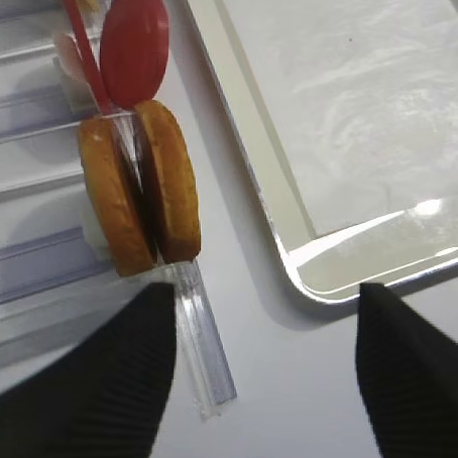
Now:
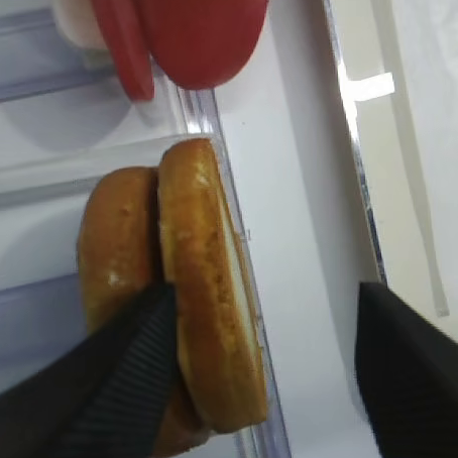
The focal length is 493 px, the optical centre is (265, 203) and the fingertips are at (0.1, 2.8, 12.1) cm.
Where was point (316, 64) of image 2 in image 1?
[209, 93]
